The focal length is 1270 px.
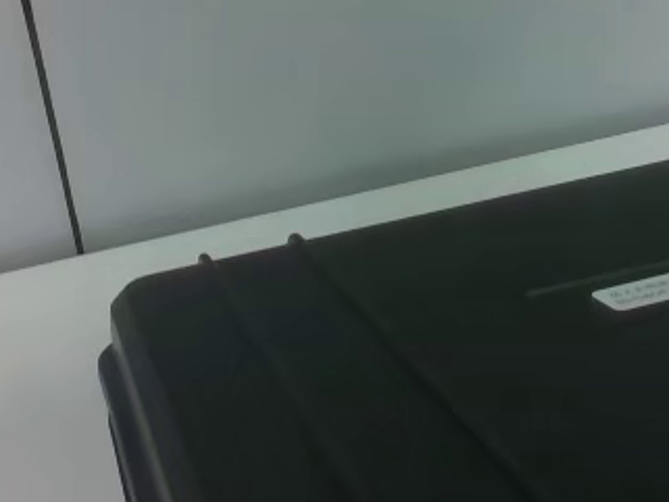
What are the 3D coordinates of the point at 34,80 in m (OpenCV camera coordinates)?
(-0.135, -0.077, 0.570)

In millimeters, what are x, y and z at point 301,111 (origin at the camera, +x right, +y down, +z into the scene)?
(-17, -71, 646)

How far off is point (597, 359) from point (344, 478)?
9.8 cm

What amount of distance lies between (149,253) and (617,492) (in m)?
0.362

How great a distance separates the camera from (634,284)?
460 millimetres

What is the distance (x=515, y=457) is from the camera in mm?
378

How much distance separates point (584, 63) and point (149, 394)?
36.6 cm

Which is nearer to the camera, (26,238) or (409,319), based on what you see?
(409,319)

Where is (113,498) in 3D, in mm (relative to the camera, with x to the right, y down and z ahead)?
(-92, 103, 535)

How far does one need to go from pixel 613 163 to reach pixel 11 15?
1.143 feet

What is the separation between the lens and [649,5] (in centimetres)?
67.2

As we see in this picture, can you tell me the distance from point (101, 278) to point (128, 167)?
0.196 feet

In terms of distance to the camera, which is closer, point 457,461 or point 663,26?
point 457,461

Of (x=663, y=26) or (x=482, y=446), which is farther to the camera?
(x=663, y=26)

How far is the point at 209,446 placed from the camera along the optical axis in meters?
0.393

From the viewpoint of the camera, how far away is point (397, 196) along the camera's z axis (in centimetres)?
70.3

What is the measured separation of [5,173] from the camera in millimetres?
613

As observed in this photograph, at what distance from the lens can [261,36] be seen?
59.5cm

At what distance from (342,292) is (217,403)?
3.11 inches

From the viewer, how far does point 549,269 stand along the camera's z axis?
47.4 centimetres

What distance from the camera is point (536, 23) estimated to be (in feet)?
2.140
